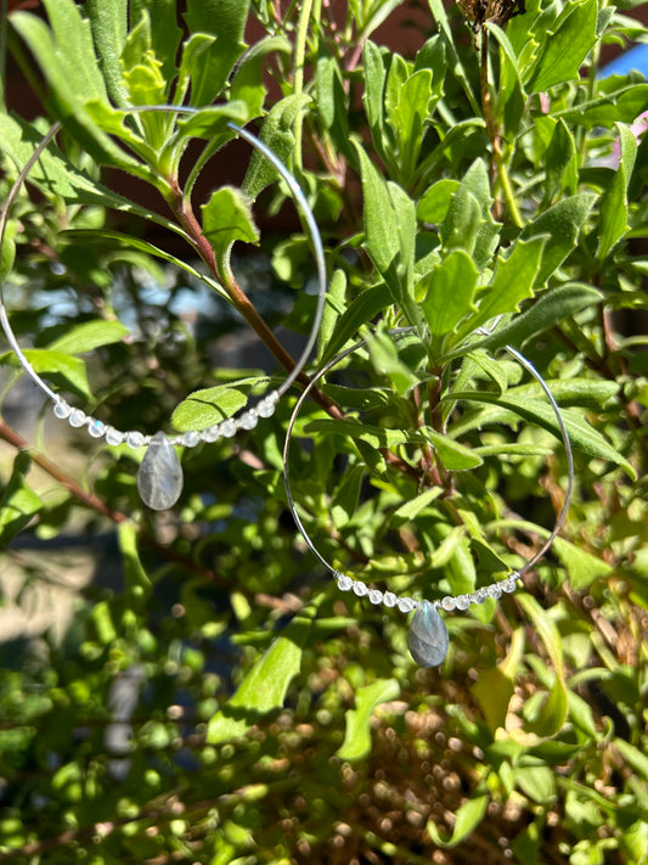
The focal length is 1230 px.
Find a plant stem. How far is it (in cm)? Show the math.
Location: (242, 298)
Edges: (169, 201), (337, 417)
Size in the image = sqrt((337 - 169)^2 + (417 - 201)^2) = 274 px
Actual size ≈ 3.8 cm
Distance = focal length * actual size / size in the image = 1230 * 3.8 / 274 = 17.1 cm
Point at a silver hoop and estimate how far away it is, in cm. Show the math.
Location: (429, 610)
Edges: (410, 327), (434, 666)
Size in the image = sqrt((434 - 410)^2 + (666 - 327)^2) = 340 px
Actual size ≈ 5.1 cm
Distance = focal length * actual size / size in the image = 1230 * 5.1 / 340 = 18.4 cm
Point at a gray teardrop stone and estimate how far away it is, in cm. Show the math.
Location: (159, 475)
Edges: (159, 510), (161, 432)
Size in the image = sqrt((161 - 159)^2 + (510 - 432)^2) = 78 px
Actual size ≈ 1.1 cm
Distance = focal length * actual size / size in the image = 1230 * 1.1 / 78 = 17.3 cm
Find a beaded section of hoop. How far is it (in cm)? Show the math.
Location: (180, 439)
Edges: (58, 417), (272, 413)
Size in the image = sqrt((272 - 58)^2 + (417 - 413)^2) = 214 px
Actual size ≈ 3.1 cm
Distance = focal length * actual size / size in the image = 1230 * 3.1 / 214 = 17.8 cm
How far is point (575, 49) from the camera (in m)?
0.182
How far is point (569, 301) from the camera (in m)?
0.153
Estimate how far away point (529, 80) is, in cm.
19.1
